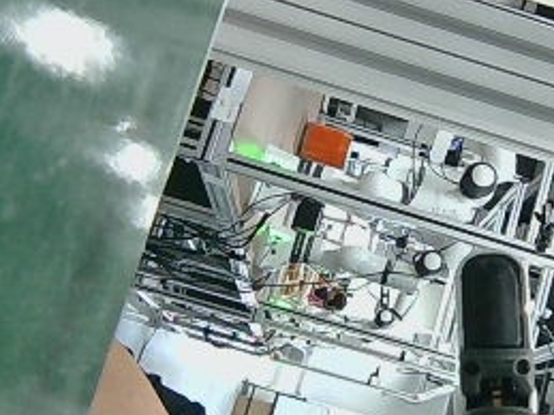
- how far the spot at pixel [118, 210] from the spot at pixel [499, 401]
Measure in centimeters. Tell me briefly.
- Just about 9.7 centimetres.
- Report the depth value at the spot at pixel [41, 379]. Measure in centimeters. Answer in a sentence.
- It's 21.2 centimetres away.
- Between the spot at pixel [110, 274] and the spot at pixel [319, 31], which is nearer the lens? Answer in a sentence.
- The closer one is the spot at pixel [110, 274].
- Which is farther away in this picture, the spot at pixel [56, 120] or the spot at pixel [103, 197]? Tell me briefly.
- The spot at pixel [103, 197], I'd say.
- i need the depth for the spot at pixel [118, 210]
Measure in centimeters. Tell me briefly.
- Somewhere near 23.2 centimetres.
